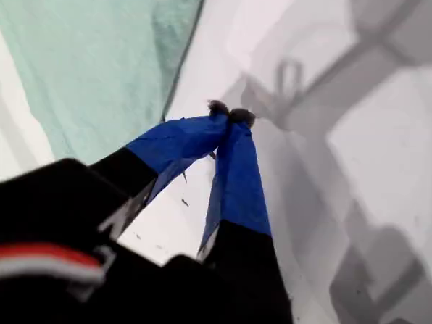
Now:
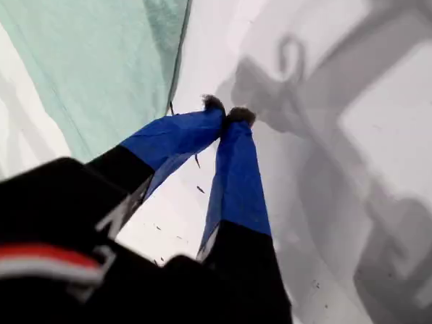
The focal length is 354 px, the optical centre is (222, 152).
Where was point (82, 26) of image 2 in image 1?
[83, 36]
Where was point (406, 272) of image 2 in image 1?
[377, 295]
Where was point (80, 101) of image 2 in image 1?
[71, 107]
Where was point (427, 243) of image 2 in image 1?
[396, 265]
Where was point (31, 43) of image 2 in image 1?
[25, 45]
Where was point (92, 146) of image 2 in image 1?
[79, 153]
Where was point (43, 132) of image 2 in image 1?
[26, 133]
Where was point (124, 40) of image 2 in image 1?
[125, 55]
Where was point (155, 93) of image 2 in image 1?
[150, 107]
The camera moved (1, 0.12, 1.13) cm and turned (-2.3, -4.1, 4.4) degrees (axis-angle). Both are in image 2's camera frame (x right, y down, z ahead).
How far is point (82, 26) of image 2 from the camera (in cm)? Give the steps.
Match in image 1: (83, 36)
Lens distortion: small
Corrected for the turn = (83, 36) rotated by (2.3, 4.1, -4.4) degrees = (101, 33)
Disparity in x = 101 - 82 = 19 px
Pixels from centre = 101 - 222 = -121 px
Depth = (focal length · move right - pixels from centre · move ahead) / disparity = (354 · 1 - (-121) · 1.13) / 19 = (354 - (-136.73)) / 19 = 490.73 / 19 = 25.8 cm
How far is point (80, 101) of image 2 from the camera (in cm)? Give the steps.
Match in image 1: (71, 107)
Lens distortion: small
Corrected for the turn = (71, 107) rotated by (2.3, 4.1, -4.4) degrees = (96, 104)
Disparity in x = 96 - 80 = 16 px
Pixels from centre = 96 - 222 = -126 px
Depth = (focal length · move right - pixels from centre · move ahead) / disparity = (354 · 1 - (-126) · 1.13) / 16 = (354 - (-142.38)) / 16 = 496.38 / 16 = 31.0 cm
